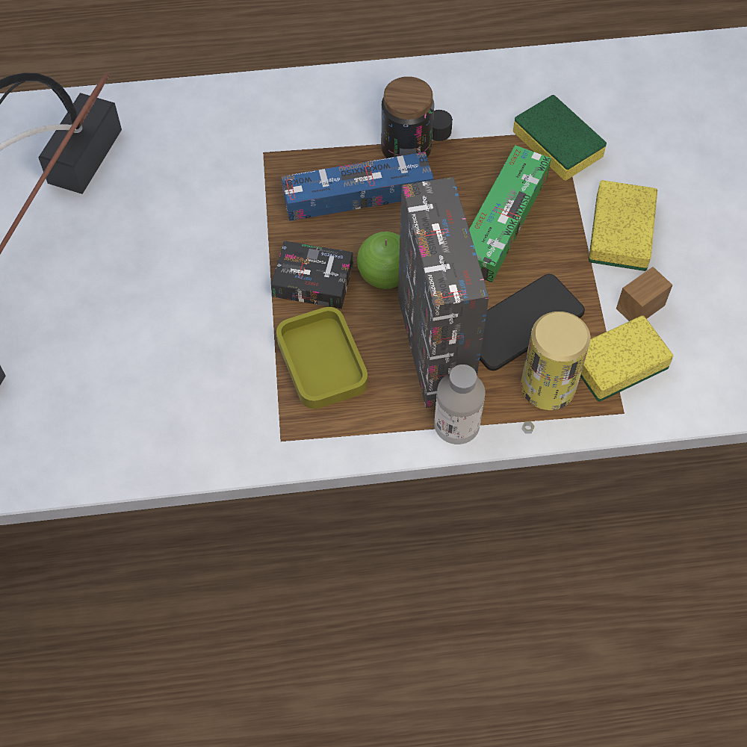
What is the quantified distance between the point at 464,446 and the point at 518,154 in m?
0.418

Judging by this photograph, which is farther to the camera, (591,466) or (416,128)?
(591,466)

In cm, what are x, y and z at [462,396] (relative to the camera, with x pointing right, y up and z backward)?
(9.8, -2.5, -135.8)

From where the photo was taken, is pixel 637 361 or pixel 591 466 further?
pixel 591 466

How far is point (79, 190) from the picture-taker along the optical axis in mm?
1612

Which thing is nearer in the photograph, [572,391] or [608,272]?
[572,391]

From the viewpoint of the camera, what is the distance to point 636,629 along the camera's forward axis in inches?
84.00

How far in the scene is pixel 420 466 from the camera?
1423 millimetres

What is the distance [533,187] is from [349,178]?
238 millimetres

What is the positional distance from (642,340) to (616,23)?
1.610 metres

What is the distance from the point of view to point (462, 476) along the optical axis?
89.72 inches

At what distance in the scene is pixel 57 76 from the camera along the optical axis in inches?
109.28

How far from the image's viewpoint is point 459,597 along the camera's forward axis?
85.13 inches

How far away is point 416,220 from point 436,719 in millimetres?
1047

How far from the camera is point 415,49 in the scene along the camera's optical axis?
110.97 inches

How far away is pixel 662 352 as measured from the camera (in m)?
1.464

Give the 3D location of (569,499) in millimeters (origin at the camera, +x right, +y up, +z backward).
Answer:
(361, -231, -2257)
